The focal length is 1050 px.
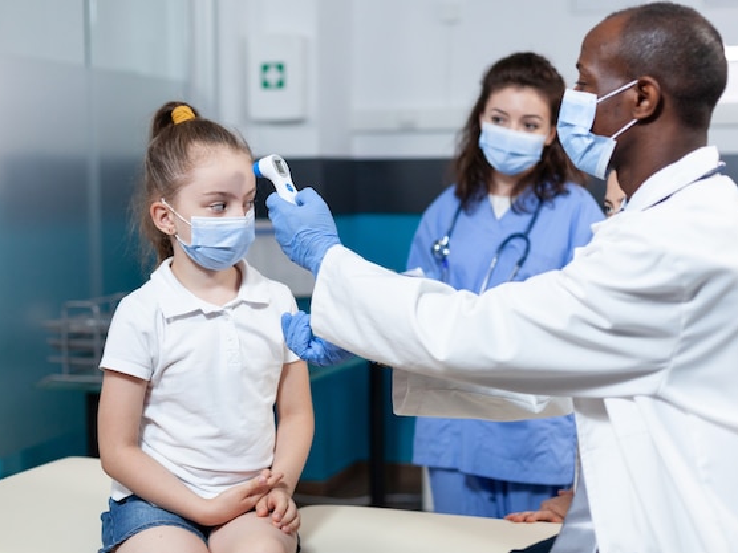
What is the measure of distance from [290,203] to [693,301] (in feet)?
1.82

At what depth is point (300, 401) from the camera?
166 cm

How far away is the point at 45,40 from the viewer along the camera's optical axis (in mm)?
2629

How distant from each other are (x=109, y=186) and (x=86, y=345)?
54 cm

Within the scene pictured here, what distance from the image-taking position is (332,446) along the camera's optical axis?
346 cm

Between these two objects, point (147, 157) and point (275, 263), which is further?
point (275, 263)

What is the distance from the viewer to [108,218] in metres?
2.92

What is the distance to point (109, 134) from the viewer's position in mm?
2910

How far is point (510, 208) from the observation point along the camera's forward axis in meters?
2.37

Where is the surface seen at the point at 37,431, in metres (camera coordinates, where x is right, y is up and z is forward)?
(-0.83, -0.39, 2.65)

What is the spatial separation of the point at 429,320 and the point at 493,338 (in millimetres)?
82

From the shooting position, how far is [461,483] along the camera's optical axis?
2352mm

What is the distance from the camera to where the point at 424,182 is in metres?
3.47

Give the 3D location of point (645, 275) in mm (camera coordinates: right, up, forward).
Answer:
(324, 2, 1233)

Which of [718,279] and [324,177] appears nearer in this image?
[718,279]

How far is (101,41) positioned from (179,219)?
4.76 feet

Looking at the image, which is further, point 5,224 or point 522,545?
point 5,224

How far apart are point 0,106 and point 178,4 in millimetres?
973

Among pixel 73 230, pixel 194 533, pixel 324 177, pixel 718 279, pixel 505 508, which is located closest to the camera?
pixel 718 279

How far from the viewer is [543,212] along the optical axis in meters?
2.34

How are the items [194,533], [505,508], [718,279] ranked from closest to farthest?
[718,279]
[194,533]
[505,508]

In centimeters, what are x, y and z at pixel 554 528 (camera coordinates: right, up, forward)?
(30, -41, 171)

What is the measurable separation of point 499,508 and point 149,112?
1.56 metres
